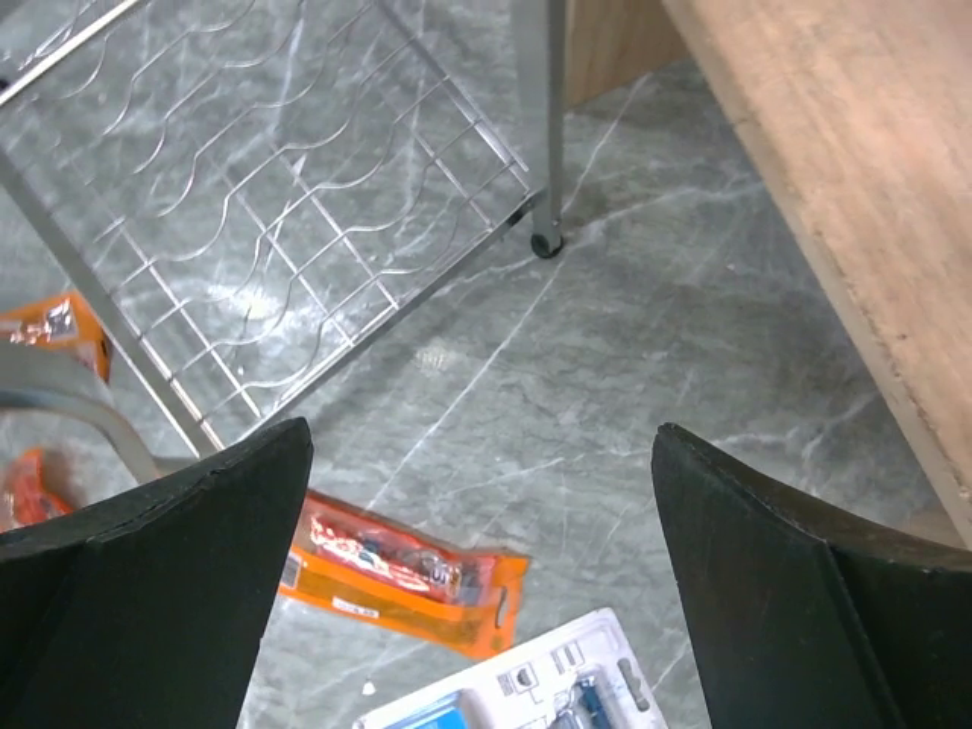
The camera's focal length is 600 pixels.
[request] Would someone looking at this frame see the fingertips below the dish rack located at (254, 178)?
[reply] Yes.
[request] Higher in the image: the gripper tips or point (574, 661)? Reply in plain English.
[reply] In the image, the gripper tips appear higher than point (574, 661).
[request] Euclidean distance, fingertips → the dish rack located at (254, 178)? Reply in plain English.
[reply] The distance from the fingertips to the dish rack located at (254, 178) is 39.7 centimeters.
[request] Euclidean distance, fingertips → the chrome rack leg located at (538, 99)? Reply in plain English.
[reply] The distance from the fingertips to the chrome rack leg located at (538, 99) is 15.7 centimeters.
